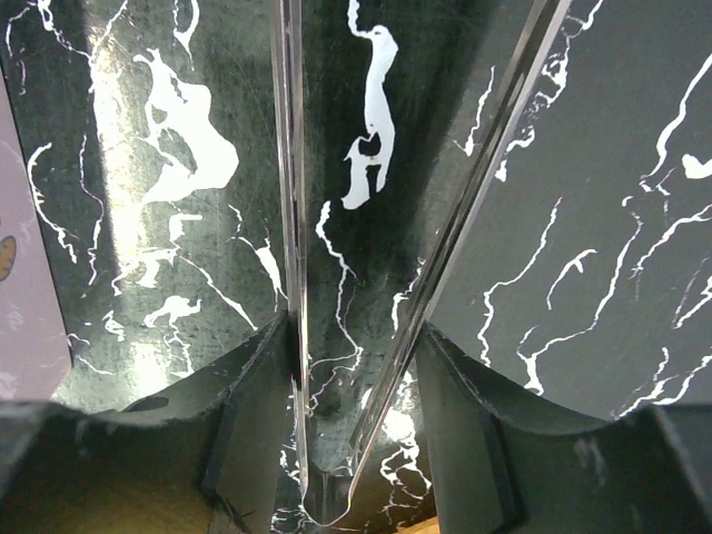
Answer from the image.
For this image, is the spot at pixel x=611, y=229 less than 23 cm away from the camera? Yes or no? Yes
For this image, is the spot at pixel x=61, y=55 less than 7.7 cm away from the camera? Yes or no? No
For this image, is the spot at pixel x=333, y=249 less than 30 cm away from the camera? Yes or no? Yes
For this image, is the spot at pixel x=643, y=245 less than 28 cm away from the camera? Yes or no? Yes
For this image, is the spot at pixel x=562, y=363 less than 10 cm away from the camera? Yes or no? No
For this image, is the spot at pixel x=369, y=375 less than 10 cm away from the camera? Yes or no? No
